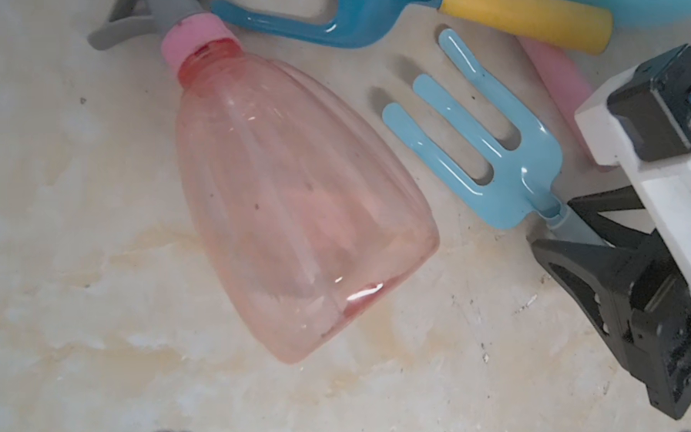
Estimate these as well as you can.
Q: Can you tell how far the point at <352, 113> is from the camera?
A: Depth: 0.210 m.
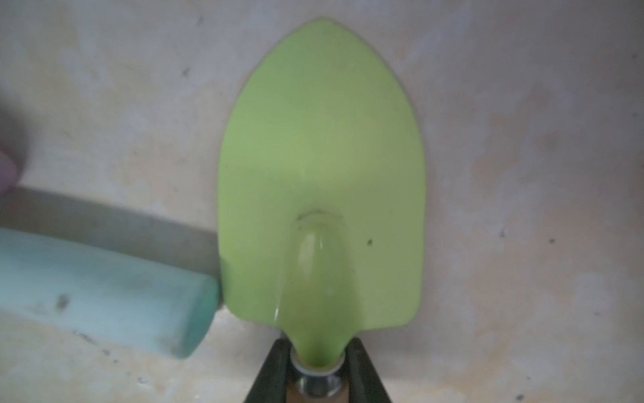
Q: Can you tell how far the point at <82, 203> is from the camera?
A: Depth: 0.080 m.
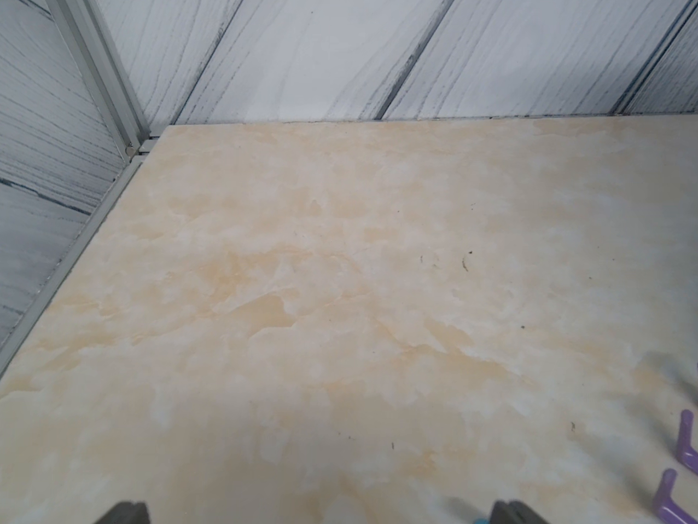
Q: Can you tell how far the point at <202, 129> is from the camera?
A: Depth: 0.371 m.
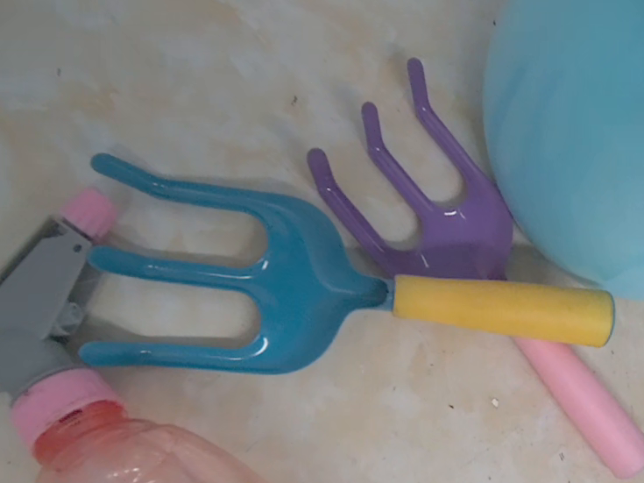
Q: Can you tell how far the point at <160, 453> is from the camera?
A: Depth: 0.200 m.
